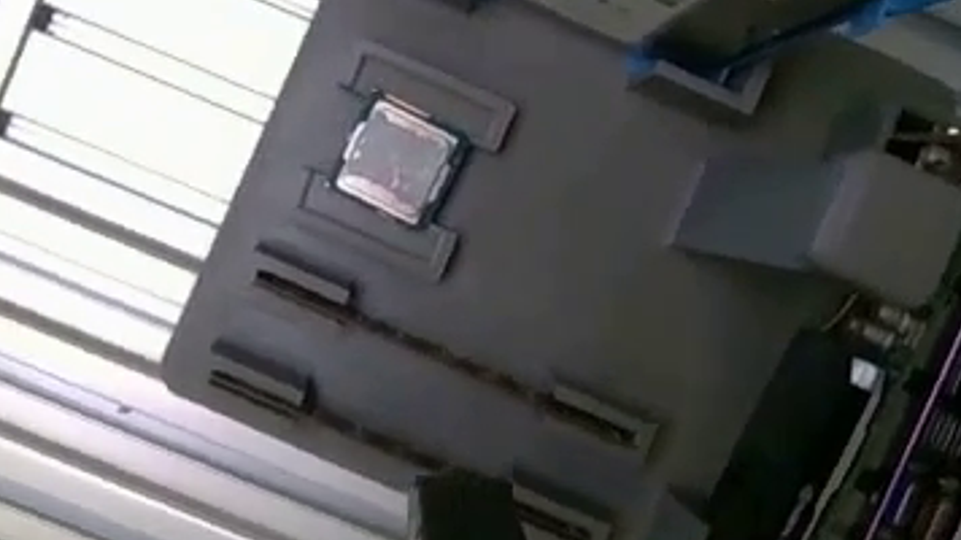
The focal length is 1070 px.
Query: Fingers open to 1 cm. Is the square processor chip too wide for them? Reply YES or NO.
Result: YES
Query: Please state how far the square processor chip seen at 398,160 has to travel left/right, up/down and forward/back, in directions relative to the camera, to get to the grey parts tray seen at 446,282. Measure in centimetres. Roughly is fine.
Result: 2 cm to the right, 4 cm down and 1 cm forward
